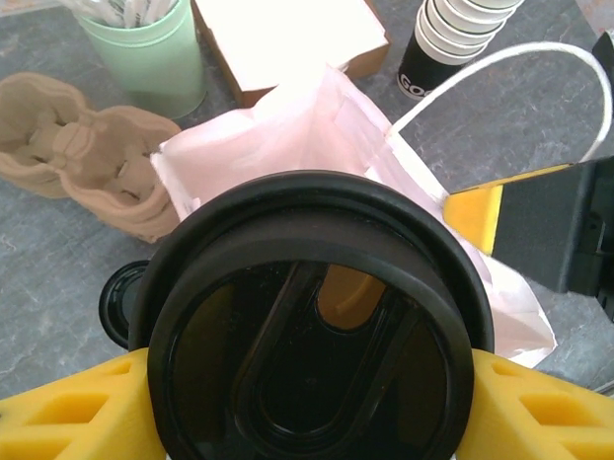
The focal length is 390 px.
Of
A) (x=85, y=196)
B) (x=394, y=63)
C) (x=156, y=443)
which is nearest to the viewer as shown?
(x=156, y=443)

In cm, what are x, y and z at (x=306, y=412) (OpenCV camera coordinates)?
(0.0, 4.1, 8.8)

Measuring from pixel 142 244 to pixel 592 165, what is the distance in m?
0.425

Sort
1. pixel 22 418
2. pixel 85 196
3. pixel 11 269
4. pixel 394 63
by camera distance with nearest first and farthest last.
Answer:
1. pixel 22 418
2. pixel 85 196
3. pixel 11 269
4. pixel 394 63

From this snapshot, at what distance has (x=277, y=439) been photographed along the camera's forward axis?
0.281 feet

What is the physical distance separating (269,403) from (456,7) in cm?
42.6

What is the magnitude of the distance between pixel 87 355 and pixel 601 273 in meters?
0.455

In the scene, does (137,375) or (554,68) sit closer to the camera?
(137,375)

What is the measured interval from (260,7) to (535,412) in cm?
54.8

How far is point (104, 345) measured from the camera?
1.372ft

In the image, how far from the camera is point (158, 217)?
0.370m

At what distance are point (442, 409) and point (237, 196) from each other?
64 mm

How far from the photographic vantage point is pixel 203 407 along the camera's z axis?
0.084 metres

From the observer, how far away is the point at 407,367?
0.268 ft

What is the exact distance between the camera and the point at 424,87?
1.660 feet

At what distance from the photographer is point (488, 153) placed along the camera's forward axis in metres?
0.537

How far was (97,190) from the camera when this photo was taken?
348 millimetres

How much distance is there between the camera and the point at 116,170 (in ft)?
1.300

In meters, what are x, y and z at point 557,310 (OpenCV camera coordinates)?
(0.320, 0.103, 0.494)

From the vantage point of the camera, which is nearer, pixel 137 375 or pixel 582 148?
pixel 137 375

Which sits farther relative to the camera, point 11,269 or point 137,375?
point 11,269

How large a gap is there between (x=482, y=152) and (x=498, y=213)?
1.301 feet

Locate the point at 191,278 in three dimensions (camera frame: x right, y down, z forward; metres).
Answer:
(-0.023, 0.010, 0.076)
